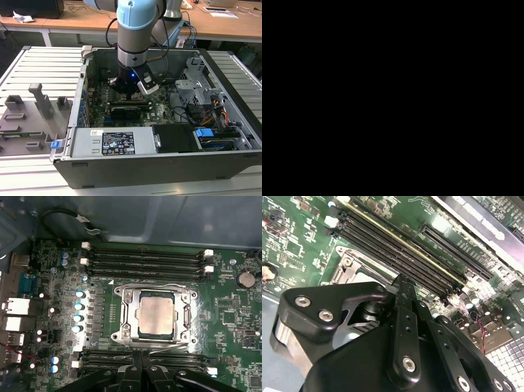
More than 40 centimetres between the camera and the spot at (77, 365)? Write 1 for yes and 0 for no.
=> 0
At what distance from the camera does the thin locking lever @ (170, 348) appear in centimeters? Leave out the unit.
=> 19.0
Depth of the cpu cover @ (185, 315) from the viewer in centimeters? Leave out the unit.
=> 19.2
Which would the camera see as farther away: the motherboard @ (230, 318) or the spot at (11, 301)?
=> motherboard @ (230, 318)
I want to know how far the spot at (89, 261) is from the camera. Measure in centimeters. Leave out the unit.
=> 19.0
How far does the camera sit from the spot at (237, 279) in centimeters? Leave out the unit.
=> 20.1
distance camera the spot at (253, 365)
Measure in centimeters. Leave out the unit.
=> 19.2
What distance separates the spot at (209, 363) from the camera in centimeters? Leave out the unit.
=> 17.5
